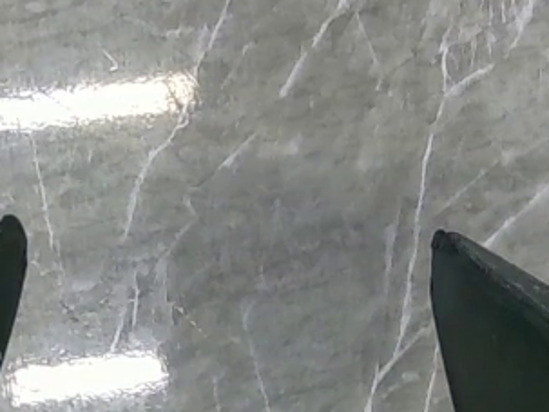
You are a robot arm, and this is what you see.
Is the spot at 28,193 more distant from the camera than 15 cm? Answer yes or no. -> yes
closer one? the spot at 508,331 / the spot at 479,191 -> The spot at 508,331 is closer to the camera.
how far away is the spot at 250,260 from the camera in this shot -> I'd estimate 35.2 cm.
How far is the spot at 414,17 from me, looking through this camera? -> Its depth is about 35.2 cm.
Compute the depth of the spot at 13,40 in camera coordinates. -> Close to 32.8 cm.
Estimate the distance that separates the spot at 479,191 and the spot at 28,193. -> I'd say 22.4 cm.
